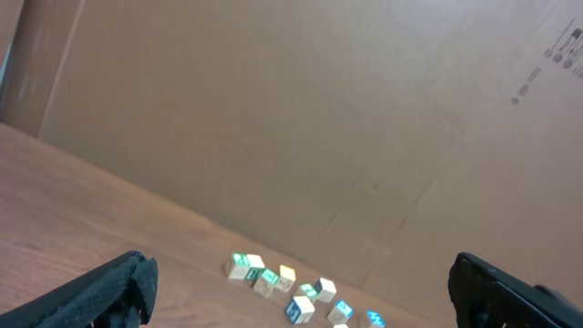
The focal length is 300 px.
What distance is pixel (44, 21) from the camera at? 57.0 cm
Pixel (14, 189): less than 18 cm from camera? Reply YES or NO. NO
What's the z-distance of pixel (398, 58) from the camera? 56.2 cm
